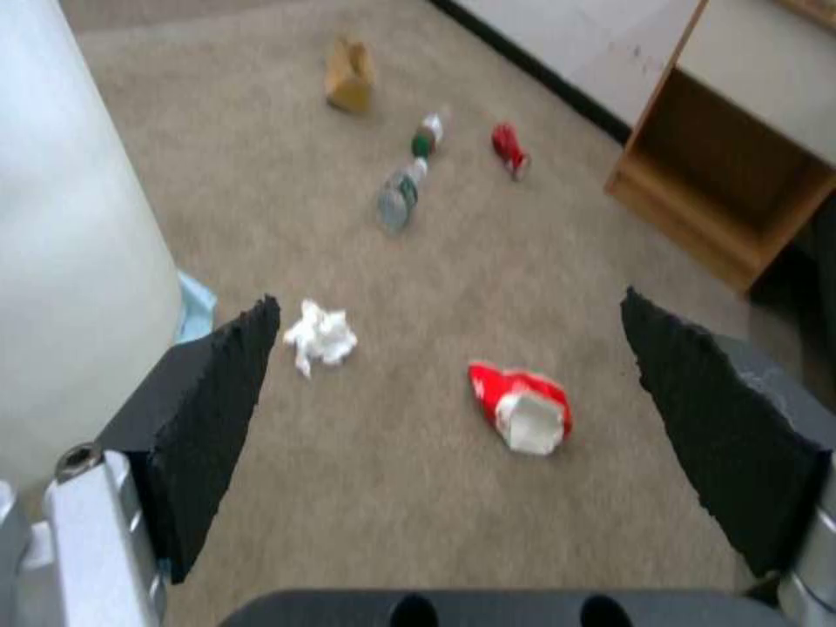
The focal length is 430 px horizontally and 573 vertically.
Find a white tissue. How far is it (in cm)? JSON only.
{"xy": [320, 336], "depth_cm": 60.9}
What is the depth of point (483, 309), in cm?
76.8
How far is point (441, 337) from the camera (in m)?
0.702
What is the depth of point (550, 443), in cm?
61.5
